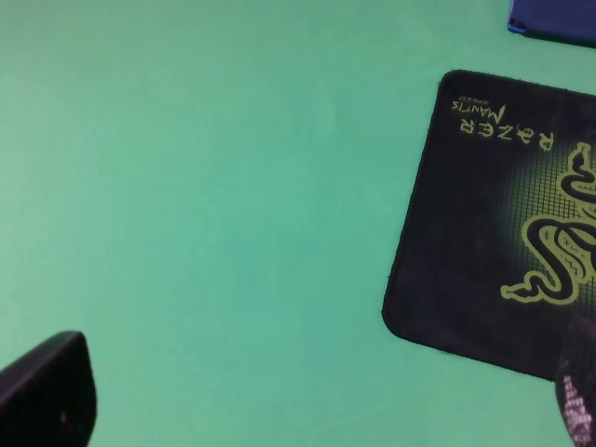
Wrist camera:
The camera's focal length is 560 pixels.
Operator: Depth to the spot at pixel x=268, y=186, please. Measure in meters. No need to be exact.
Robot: ~0.42 meters
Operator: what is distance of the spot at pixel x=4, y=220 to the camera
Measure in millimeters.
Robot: ~415 millimeters
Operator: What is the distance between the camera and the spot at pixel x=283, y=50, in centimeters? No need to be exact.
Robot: ~50 centimeters
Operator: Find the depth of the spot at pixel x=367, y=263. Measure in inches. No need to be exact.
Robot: ~15 inches
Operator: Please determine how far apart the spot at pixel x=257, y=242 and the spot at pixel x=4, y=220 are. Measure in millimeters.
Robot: ~187 millimeters
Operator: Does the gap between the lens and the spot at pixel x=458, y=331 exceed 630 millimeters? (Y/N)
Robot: N
